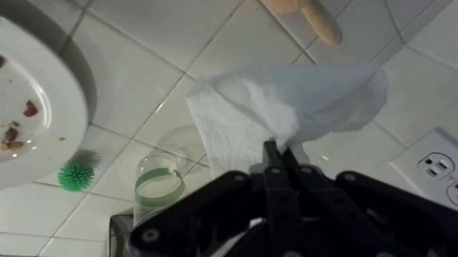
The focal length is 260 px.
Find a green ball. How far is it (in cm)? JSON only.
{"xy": [76, 176], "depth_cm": 31.2}
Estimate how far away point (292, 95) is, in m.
0.161
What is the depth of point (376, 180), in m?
0.118
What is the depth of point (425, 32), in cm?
38.8
